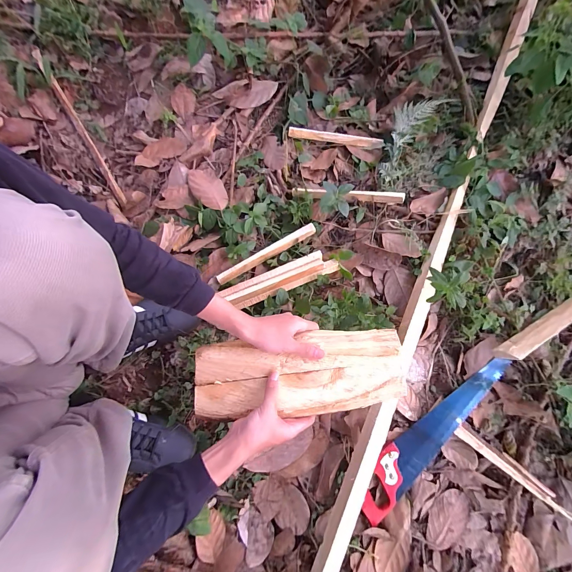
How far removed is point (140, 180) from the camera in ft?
2.292

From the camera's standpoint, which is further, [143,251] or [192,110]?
[192,110]

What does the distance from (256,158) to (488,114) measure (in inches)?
22.50

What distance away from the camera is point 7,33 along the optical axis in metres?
0.741

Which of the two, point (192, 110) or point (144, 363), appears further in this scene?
point (192, 110)

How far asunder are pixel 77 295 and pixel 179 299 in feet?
0.736

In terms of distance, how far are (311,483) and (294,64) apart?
0.977 metres

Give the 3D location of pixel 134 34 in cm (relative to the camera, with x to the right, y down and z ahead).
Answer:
(-37.8, -62.6, 72.7)

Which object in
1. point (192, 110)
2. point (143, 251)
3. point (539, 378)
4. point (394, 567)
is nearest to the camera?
point (143, 251)

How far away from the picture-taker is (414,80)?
2.375 feet

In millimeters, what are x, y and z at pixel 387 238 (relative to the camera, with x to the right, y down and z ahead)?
(241, -113, 694)

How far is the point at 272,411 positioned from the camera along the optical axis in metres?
0.449

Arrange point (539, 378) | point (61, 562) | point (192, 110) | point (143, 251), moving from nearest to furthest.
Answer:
point (61, 562) → point (143, 251) → point (539, 378) → point (192, 110)

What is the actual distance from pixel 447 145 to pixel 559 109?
0.281 metres

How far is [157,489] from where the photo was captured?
38.4 centimetres

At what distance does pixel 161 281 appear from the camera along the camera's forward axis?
1.388ft

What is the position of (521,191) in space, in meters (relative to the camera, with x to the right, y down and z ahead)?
(0.553, -0.223, 0.686)

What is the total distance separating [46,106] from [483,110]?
3.473ft

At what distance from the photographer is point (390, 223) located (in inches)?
27.06

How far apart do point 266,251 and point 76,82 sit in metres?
0.651

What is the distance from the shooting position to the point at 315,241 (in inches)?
27.30

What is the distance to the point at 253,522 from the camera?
56.5 cm

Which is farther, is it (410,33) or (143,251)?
(410,33)
